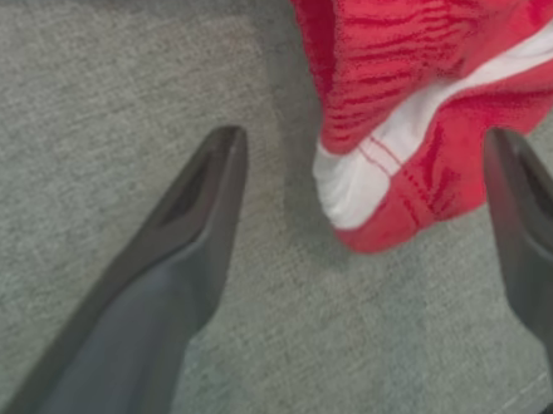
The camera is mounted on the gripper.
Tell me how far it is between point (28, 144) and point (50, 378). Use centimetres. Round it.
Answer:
6
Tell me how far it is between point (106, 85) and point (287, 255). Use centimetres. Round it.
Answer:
5
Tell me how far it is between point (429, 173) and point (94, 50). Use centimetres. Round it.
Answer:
7
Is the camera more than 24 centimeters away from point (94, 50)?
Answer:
No
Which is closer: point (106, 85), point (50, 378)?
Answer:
point (50, 378)
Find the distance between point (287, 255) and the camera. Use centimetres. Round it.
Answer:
13
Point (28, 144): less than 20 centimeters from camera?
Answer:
Yes
